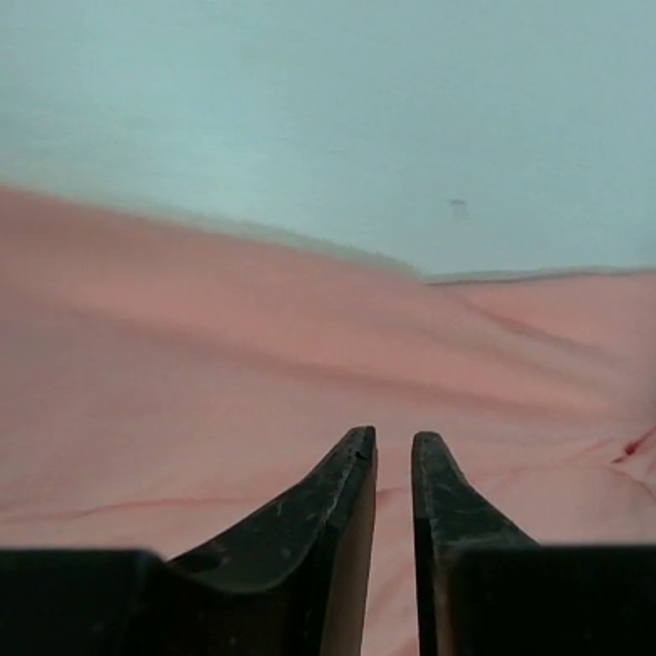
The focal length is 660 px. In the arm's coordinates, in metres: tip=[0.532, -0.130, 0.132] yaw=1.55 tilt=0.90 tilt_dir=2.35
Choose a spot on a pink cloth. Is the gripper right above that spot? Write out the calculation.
Pink cloth: at (114, 380)
Going straight down, the gripper lands at: (198, 351)
Offset right in the picture ~ -0.028 m
Offset up in the picture ~ -0.005 m
Picture right, in the arm's axes = (cos(yaw), sin(yaw)) = (cos(1.55), sin(1.55)) = (0.021, 1.000)
Picture up, in the arm's axes = (-sin(yaw), cos(yaw)) = (-1.000, 0.021)
Move = offset right * picture right + offset up * picture up = -0.028 * (0.021, 1.000) + (-0.005) * (-1.000, 0.021) = (0.004, -0.028) m
Target = tip + move = (0.532, -0.130) + (0.004, -0.028) = (0.536, -0.158) m
Length of the move = sqrt(0.004**2 + (-0.028)**2) = 0.028 m
Lined up (within 0.02 m)? 0.028 >= 0.02, so no
